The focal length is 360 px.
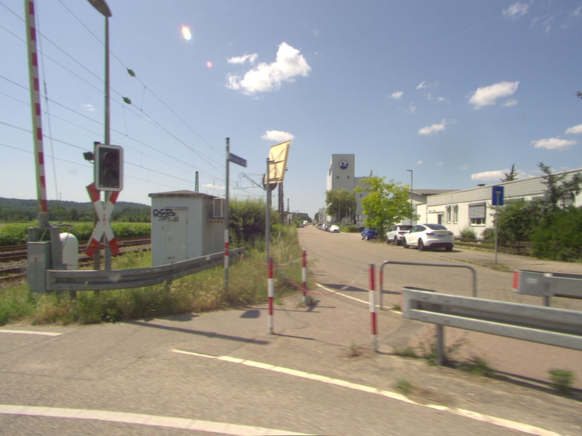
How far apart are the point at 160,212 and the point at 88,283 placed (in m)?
5.62

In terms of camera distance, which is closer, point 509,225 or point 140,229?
point 509,225

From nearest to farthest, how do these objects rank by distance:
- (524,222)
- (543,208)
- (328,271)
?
(328,271)
(543,208)
(524,222)

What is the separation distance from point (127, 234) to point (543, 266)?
129 feet

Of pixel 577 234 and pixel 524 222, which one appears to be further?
pixel 524 222

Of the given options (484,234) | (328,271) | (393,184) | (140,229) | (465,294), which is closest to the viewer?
(465,294)

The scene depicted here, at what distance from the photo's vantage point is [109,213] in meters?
6.55

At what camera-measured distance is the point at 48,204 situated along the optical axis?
21.5ft

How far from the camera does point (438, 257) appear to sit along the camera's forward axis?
1762 cm

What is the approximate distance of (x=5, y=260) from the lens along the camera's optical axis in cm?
1561

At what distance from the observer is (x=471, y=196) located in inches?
1266

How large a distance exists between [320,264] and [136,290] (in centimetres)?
790

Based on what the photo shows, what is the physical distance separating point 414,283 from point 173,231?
24.0ft

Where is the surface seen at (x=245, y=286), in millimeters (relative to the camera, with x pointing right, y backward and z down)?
(-858, -6753, 1243)

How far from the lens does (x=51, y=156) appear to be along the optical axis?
649cm

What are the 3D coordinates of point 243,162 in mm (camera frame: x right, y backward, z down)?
(-939, -7138, -1067)

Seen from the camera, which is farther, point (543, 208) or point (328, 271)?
point (543, 208)

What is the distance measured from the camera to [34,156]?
20.3ft

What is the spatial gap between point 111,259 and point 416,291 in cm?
656

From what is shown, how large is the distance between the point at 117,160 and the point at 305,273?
5.31m

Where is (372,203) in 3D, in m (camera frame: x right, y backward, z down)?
(7.79, -34.17, -1.35)

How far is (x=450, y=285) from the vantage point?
9153 mm

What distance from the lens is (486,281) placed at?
9.98 metres
